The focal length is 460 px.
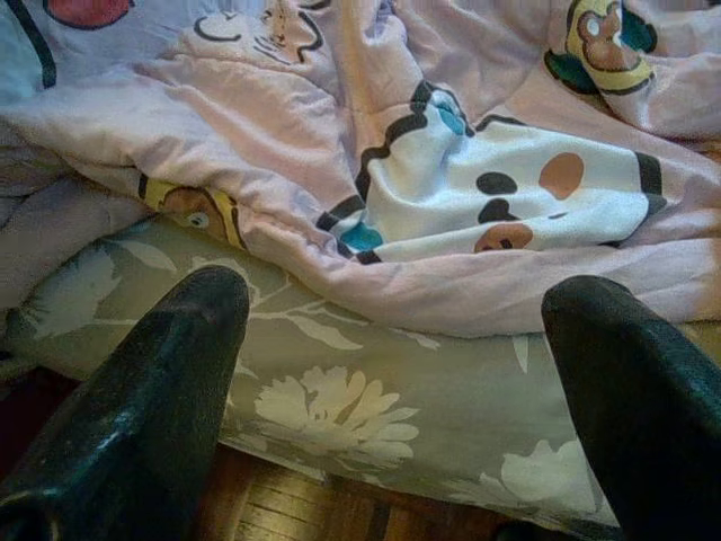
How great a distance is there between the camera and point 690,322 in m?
0.257

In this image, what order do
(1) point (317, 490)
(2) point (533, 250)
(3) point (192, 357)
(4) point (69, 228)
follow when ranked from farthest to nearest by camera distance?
(1) point (317, 490) → (4) point (69, 228) → (2) point (533, 250) → (3) point (192, 357)

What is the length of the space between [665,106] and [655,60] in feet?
0.133

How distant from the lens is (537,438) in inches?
10.26

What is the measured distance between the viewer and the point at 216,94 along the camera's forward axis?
29.4 centimetres

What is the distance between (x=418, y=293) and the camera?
24.9cm

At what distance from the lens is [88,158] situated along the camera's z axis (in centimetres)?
24.8

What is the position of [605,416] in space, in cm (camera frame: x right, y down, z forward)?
(4.2, 2.5, 7.9)

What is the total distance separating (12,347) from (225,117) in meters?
0.224

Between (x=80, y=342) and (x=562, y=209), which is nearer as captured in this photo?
(x=562, y=209)

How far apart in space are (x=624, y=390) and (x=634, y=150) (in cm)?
25.9

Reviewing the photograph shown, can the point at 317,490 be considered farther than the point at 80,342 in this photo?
Yes

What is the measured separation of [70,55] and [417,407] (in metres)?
0.367

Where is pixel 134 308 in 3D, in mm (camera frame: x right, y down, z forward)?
(-152, 24, 299)

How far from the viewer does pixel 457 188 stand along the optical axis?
28.3 centimetres

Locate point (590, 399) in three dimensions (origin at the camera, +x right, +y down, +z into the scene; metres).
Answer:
(0.041, 0.024, 0.084)

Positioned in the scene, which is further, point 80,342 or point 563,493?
point 80,342

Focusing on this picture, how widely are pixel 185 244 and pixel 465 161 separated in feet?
0.622

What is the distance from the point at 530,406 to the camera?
0.261 meters

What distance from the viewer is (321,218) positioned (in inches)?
10.40

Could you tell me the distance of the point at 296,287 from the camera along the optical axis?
0.938ft

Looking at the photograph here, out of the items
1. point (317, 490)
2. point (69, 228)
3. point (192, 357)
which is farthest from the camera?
point (317, 490)

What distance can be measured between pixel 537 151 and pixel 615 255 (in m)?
0.078
